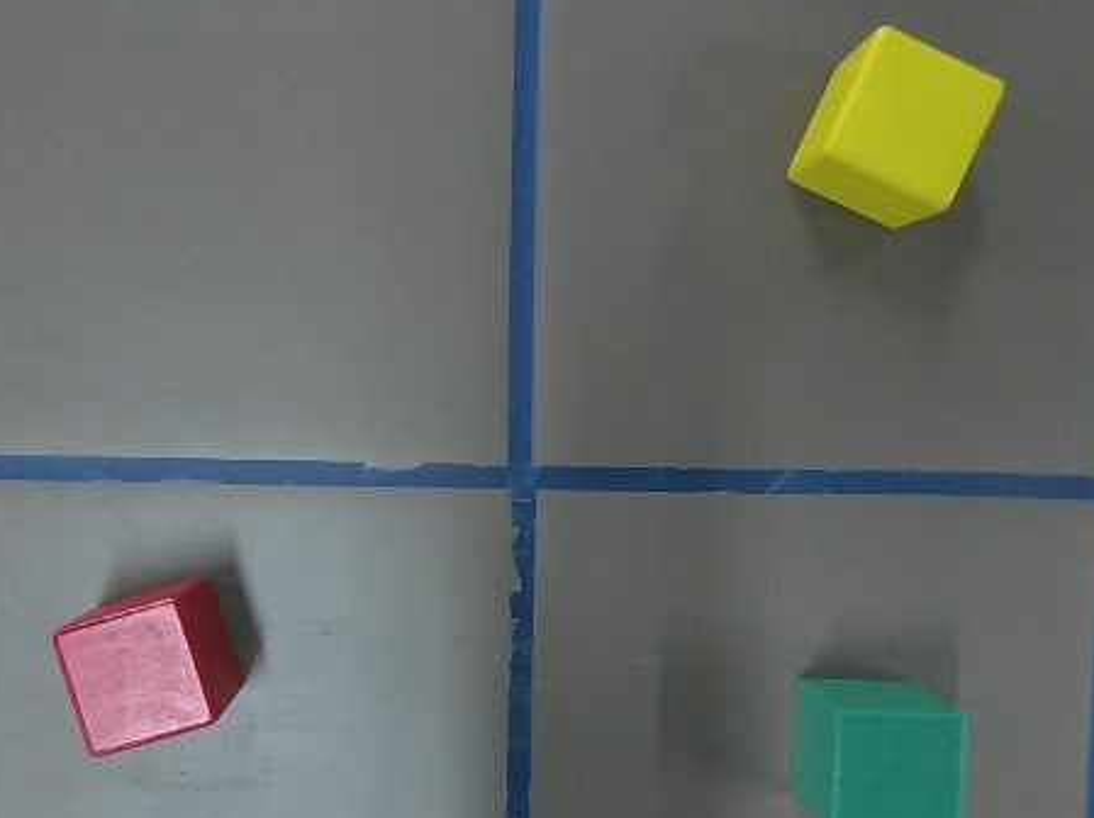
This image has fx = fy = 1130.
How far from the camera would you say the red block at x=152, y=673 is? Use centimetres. About 41 cm from the camera.
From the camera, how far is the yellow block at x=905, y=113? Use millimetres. It's about 398 mm away.
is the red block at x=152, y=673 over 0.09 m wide no
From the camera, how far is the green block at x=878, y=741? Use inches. 16 in.
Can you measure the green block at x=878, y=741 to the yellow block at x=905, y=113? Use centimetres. Straight line: 23 cm.
